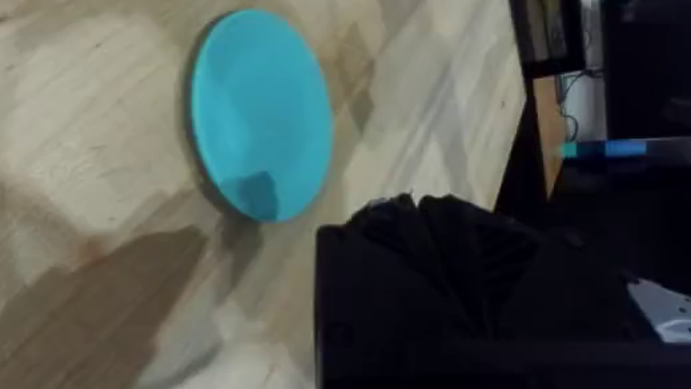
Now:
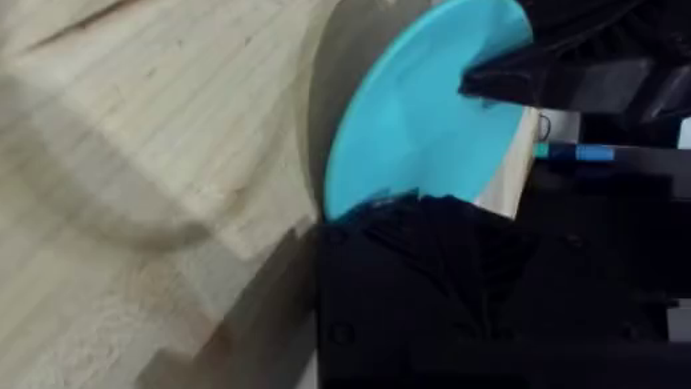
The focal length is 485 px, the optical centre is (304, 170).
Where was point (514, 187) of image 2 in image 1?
[487, 175]
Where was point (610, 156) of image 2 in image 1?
[642, 150]
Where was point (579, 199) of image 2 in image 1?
[613, 195]
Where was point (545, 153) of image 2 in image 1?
[573, 153]
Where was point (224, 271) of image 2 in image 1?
[90, 201]
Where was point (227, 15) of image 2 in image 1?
[76, 29]
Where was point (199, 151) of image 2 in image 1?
[57, 117]
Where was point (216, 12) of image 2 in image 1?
[65, 28]
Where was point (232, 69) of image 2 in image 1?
[84, 65]
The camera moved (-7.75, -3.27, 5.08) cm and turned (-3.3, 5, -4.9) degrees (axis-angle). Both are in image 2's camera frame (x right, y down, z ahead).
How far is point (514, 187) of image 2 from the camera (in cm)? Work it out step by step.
Match in image 1: (487, 175)
Lens distortion: small
With the camera's turn undone = (487, 175) rotated by (3.3, -5, 4.9) degrees = (440, 161)
Shift in x = 440 - 514 = -74 px
Pixels from centre = 440 - 304 = 136 px
Depth = (focal length * move right - pixels from centre * move ahead) / shift = (485 * (-7.75) - 136 * 5.08) / (-74) = (-3758.75 - 690.88) / (-74) = -4449.63 / (-74) = 60.1 cm
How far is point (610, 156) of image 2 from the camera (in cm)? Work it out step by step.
Match in image 1: (642, 150)
Lens distortion: small
With the camera's turn undone = (642, 150) rotated by (3.3, -5, 4.9) degrees = (585, 150)
Shift in x = 585 - 610 = -25 px
Pixels from centre = 585 - 304 = 281 px
Depth = (focal length * move right - pixels from centre * move ahead) / shift = (485 * (-7.75) - 281 * 5.08) / (-25) = (-3758.75 - 1427.48) / (-25) = -5186.23 / (-25) = 207.4 cm
